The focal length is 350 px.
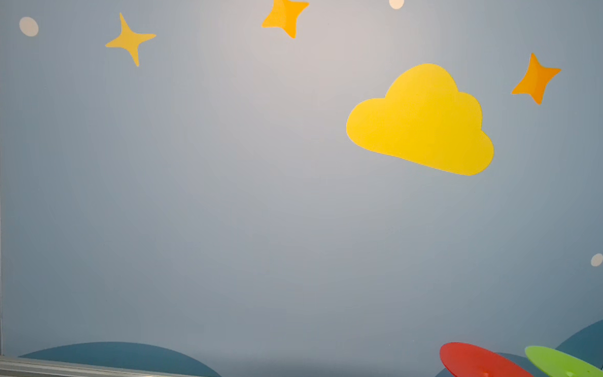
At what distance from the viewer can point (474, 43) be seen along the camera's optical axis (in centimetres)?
55.7

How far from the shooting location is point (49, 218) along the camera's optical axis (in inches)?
18.13

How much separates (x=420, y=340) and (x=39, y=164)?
2.188 ft

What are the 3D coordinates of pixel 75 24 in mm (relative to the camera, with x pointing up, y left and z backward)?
(180, 276, -443)

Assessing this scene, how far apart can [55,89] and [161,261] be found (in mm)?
245

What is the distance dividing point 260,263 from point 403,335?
11.87 inches

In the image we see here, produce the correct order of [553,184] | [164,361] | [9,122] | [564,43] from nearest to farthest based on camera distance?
[9,122] → [164,361] → [564,43] → [553,184]

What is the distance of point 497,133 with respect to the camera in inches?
23.20

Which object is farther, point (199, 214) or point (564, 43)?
point (564, 43)

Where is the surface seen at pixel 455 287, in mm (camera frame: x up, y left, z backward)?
(-170, -276, -623)

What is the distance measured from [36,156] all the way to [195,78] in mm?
229

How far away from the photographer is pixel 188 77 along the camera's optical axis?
47.8 cm

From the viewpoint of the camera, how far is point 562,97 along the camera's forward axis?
0.603m

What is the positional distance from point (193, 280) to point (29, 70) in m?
0.326

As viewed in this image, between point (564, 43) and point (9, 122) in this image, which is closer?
point (9, 122)

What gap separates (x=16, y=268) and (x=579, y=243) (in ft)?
3.067

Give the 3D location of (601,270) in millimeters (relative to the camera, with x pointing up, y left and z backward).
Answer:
(-151, -567, -685)

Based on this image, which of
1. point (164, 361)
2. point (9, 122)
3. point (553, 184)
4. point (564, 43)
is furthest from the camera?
point (553, 184)

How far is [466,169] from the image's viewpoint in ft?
1.930

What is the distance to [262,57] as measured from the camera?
49.5cm

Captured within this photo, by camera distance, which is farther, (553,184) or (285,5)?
(553,184)

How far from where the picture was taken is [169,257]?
503 millimetres

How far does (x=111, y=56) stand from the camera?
17.91 inches
